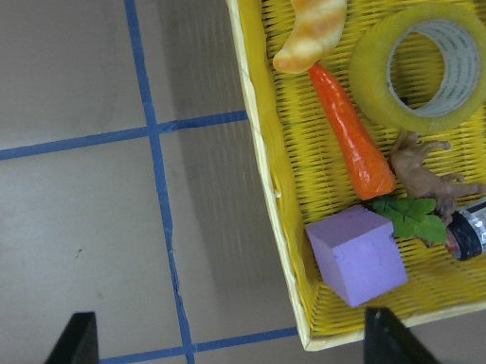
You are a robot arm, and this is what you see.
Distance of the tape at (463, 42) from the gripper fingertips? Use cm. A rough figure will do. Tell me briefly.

Distance from the fingertips to the tape: 35 centimetres.

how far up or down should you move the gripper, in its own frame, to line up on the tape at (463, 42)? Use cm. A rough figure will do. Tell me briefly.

Move the gripper 14 centimetres up.

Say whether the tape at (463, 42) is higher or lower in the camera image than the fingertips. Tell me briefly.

In the camera image, the tape at (463, 42) appears higher than the fingertips.

